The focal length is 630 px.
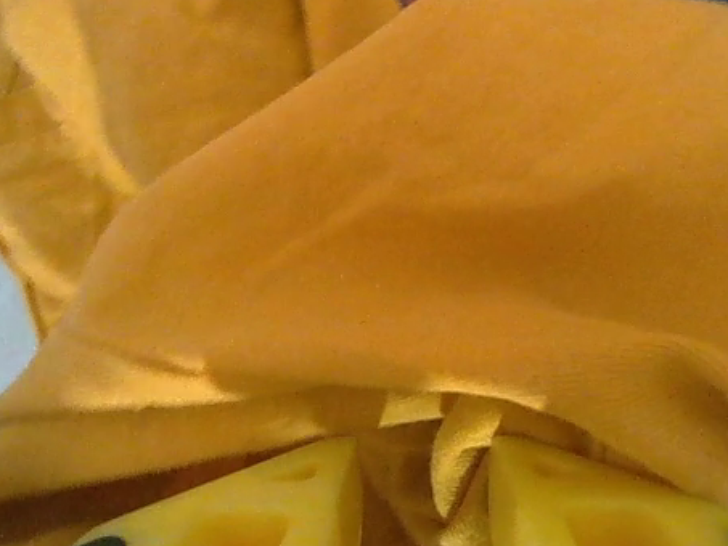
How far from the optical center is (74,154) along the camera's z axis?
17.9cm

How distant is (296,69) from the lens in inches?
5.75

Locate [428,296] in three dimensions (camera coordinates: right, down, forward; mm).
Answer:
(9, 3, 83)

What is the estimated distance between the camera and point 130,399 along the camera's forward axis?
0.093m

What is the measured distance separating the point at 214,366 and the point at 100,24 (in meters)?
0.096

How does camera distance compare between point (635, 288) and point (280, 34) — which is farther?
point (280, 34)

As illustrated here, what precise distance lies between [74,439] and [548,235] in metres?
0.076

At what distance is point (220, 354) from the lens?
3.41 inches

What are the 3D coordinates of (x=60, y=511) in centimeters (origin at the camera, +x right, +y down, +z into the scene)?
(-4.7, 3.7, 10.4)

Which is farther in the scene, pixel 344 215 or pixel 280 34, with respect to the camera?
pixel 280 34

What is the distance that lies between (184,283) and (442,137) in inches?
1.64

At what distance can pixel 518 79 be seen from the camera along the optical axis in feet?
0.274

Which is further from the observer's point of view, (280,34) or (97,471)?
(280,34)

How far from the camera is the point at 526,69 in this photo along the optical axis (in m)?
0.084

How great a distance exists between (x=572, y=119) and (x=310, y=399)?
0.053m

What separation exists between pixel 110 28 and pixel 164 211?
73 millimetres

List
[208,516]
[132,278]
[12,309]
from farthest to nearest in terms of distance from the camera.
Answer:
[12,309] > [132,278] > [208,516]

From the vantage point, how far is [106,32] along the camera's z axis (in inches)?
5.60

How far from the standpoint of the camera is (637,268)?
0.077 meters

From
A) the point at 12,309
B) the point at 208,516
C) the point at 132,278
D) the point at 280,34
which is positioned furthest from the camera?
the point at 12,309

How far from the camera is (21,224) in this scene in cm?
18.6

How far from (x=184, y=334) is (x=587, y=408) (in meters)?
0.054

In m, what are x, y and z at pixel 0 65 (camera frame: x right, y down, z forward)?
(-0.103, -0.059, 0.183)
